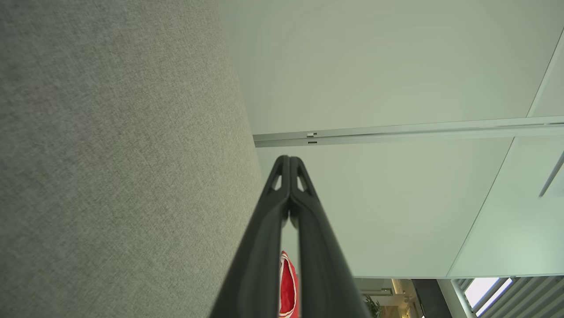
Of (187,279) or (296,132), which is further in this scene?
(296,132)

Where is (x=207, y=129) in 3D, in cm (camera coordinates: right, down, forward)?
(-8.4, -2.6, 24.5)

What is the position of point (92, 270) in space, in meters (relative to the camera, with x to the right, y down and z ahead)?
(-0.109, 0.067, 0.118)

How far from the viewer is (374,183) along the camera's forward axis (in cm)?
85.9

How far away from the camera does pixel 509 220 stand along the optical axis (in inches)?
34.26

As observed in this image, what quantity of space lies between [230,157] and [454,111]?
74.7 cm

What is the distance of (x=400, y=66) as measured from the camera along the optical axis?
0.629 metres

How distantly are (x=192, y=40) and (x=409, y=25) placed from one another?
61.0 cm

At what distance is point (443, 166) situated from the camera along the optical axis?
0.778 meters

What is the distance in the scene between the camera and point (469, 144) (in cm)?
72.7

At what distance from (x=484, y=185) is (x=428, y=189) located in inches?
8.03

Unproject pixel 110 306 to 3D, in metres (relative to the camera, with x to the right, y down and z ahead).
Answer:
(-0.107, 0.095, 0.127)

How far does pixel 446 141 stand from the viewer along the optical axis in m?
0.728

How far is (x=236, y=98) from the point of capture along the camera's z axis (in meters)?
0.355

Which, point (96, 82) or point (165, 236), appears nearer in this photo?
point (96, 82)

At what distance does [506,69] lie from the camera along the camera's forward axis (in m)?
0.601

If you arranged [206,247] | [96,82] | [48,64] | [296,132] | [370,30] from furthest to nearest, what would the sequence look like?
[296,132], [370,30], [206,247], [96,82], [48,64]

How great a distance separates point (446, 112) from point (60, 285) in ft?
2.925

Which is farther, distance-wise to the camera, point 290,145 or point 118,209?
point 290,145

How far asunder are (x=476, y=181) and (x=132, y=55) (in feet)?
3.565

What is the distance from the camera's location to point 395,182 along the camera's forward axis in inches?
33.14

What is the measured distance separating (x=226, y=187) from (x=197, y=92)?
0.125m

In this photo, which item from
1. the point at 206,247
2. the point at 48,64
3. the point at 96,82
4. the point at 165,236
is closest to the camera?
the point at 48,64
